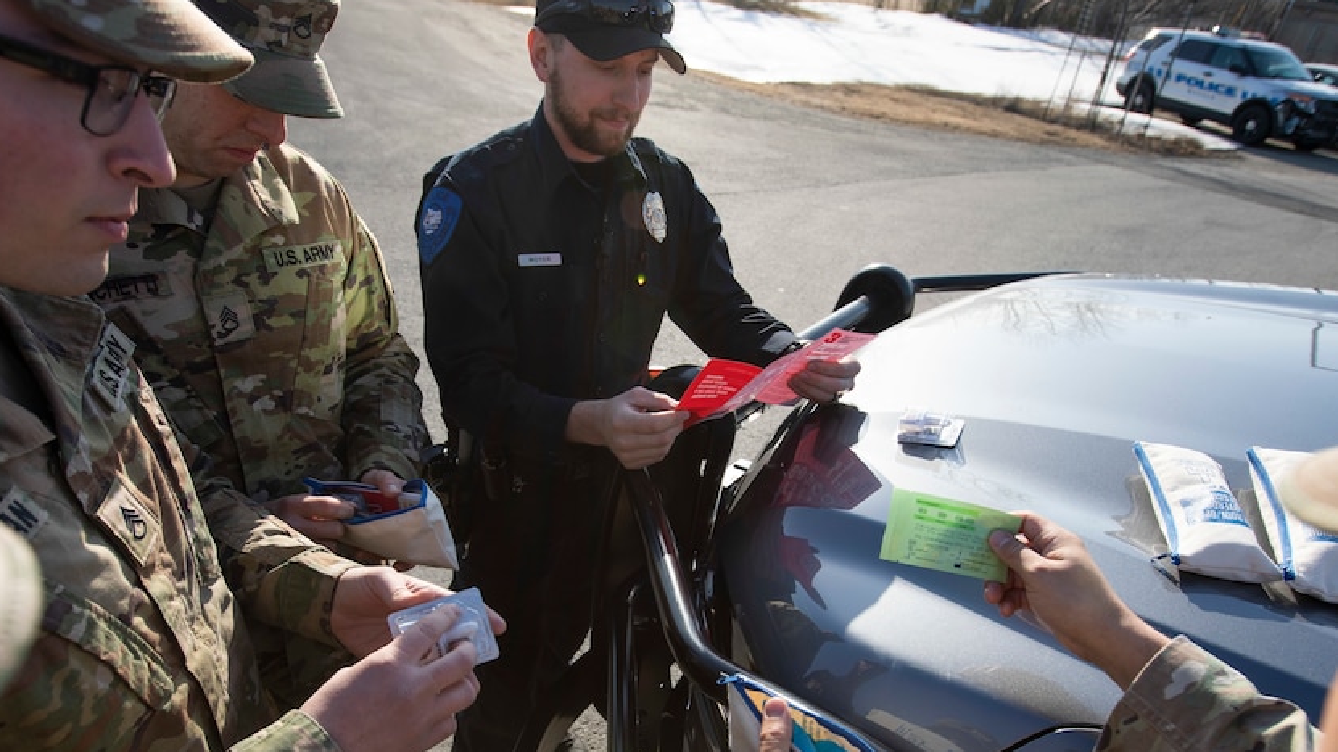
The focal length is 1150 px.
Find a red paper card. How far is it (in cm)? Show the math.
Pixel: (760, 380)
Edge pixels: (677, 408), (871, 335)
Span in pixels = √((871 - 677)² + (408 - 335)²) = 207 px
Physical span ≈ 22.9 cm
Depth = focal length · physical span / span in pixels = 1150 · 22.9 / 207 = 127.2 cm
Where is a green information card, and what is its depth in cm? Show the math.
Pixel: (944, 535)
Edge pixels: (889, 522), (1018, 530)
Span in pixels = √((1018 - 889)² + (530 - 522)²) = 129 px
Physical span ≈ 12.4 cm
Depth = focal length · physical span / span in pixels = 1150 · 12.4 / 129 = 110.5 cm
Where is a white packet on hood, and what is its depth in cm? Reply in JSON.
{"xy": [1316, 546], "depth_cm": 103.7}
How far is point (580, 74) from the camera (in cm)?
143.3
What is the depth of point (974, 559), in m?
1.07
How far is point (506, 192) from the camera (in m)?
1.47
